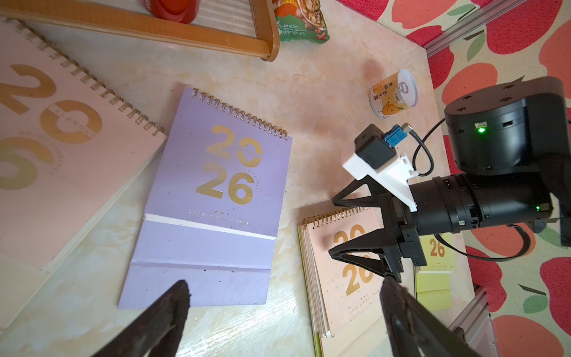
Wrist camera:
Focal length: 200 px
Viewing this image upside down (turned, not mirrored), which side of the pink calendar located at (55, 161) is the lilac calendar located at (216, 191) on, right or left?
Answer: Left.
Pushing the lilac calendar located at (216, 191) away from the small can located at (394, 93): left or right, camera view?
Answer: Left.
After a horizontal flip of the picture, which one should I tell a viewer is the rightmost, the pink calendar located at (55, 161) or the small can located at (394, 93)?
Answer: The pink calendar.
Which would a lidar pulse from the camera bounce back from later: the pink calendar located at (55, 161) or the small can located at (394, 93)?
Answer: The small can.
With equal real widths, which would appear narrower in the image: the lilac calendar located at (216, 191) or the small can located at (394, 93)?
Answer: The small can.
